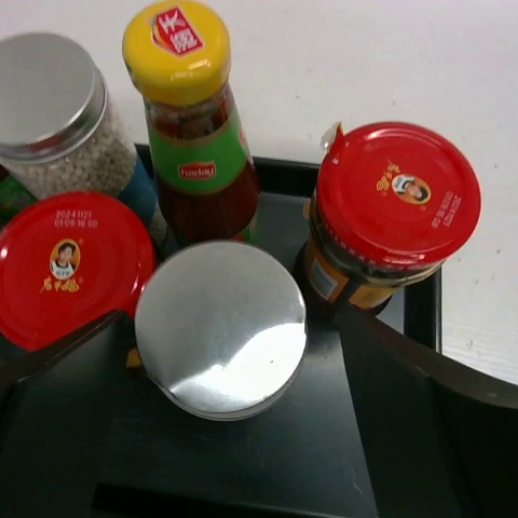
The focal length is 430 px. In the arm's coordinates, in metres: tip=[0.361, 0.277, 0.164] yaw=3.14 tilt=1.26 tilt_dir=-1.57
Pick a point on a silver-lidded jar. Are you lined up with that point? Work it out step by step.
Silver-lidded jar: pixel (33, 101)
Spot straight below the gripper: (233, 317)
Offset right in the picture ≈ -0.080 m
Offset up in the picture ≈ 0.087 m
Picture right, in the arm's axes = (cos(yaw), sin(yaw)) = (cos(3.14), sin(3.14)) = (-1.000, 0.002)
Picture up, in the arm's axes = (-sin(yaw), cos(yaw)) = (-0.002, -1.000)
Move = offset right · picture right + offset up · picture up = -0.080 · (-1.000, 0.002) + 0.087 · (-0.002, -1.000) = (0.080, -0.087) m
Goal = tip + move = (0.361, 0.277) + (0.080, -0.087) = (0.441, 0.190) m
Length of the move = √(0.080² + (-0.087)²) = 0.118 m
Lined up (within 0.02 m)? 0.118 ≥ 0.02, so no
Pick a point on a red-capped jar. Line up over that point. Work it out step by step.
Red-capped jar: pixel (71, 259)
Spot straight below the gripper: (233, 317)
Offset right in the picture ≈ -0.062 m
Offset up in the picture ≈ 0.024 m
Picture right, in the arm's axes = (cos(yaw), sin(yaw)) = (cos(3.14), sin(3.14)) = (-1.000, 0.002)
Picture up, in the arm's axes = (-sin(yaw), cos(yaw)) = (-0.002, -1.000)
Move = offset right · picture right + offset up · picture up = -0.062 · (-1.000, 0.002) + 0.024 · (-0.002, -1.000) = (0.062, -0.024) m
Goal = tip + move = (0.361, 0.277) + (0.062, -0.024) = (0.423, 0.253) m
Length of the move = √(0.062² + (-0.024)²) = 0.066 m
Lined up before moving (within 0.02 m)? 0.066 ≥ 0.02, so no
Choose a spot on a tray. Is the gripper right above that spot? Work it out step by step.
Tray: pixel (290, 461)
Spot straight below the gripper: (233, 317)
Offset right in the picture ≈ 0.025 m
Offset up in the picture ≈ -0.053 m
Picture right, in the arm's axes = (cos(yaw), sin(yaw)) = (cos(3.14), sin(3.14)) = (-1.000, 0.002)
Picture up, in the arm's axes = (-sin(yaw), cos(yaw)) = (-0.002, -1.000)
Move = offset right · picture right + offset up · picture up = 0.025 · (-1.000, 0.002) + (-0.053) · (-0.002, -1.000) = (-0.025, 0.053) m
Goal = tip + move = (0.361, 0.277) + (-0.025, 0.053) = (0.336, 0.330) m
Length of the move = √((-0.025)² + 0.053²) = 0.059 m
Lined up (within 0.02 m)? 0.059 ≥ 0.02, so no
